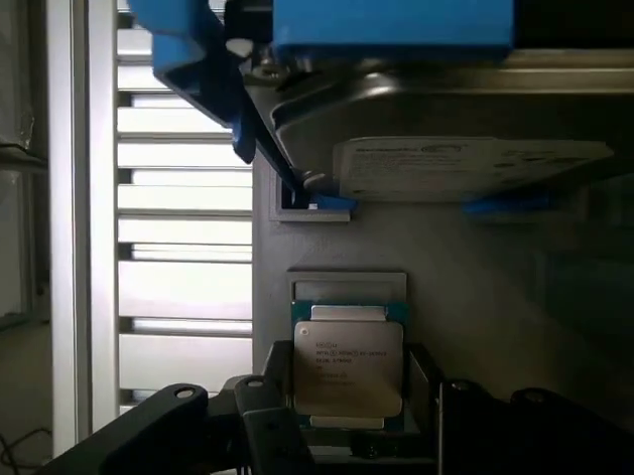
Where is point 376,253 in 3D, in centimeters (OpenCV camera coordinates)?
(2.9, 0.8, 19.6)

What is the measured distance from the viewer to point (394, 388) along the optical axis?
0.456ft

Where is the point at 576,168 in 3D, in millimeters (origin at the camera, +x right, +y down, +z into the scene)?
(68, -18, 104)

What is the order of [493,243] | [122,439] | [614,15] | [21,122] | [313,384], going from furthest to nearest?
[21,122]
[493,243]
[313,384]
[122,439]
[614,15]

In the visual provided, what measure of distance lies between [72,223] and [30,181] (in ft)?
3.29

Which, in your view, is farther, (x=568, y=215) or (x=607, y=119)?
(x=568, y=215)

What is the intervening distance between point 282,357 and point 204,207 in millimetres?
106

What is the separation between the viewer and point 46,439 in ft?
3.56

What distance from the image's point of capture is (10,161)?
0.43 m

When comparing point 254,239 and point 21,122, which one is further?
point 21,122

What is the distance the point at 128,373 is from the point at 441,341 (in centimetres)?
16.6

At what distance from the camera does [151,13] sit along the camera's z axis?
3.9 centimetres

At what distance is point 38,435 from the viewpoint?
108.5cm

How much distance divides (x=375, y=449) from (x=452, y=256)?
0.327ft

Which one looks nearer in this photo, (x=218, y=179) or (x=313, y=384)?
(x=313, y=384)

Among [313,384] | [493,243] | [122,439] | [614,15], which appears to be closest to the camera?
[614,15]

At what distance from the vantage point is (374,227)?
0.20 meters

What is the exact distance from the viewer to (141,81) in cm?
20.6

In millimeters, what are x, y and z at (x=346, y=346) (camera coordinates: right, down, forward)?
(10, 39, 140)

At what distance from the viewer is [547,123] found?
6.5 centimetres

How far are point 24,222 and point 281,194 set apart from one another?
1088 mm

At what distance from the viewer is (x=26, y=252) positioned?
3.222ft

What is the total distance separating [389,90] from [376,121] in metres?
0.01
